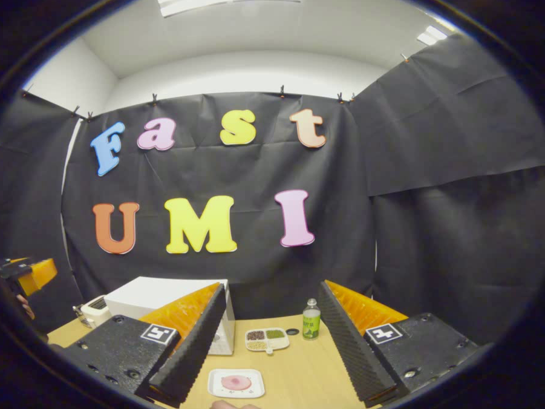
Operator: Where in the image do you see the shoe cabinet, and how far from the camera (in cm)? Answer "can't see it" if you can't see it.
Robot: can't see it
Operator: Which of these is closer to the viewer: the spot at (267, 341) or the spot at (100, 200)? Tell me briefly.
Robot: Should be the spot at (267, 341).
Operator: How far does the camera sit from the green-labelled bottle? Answer in a sentence. Answer "can't see it" if you can't see it.
Robot: It's 55.2cm away.
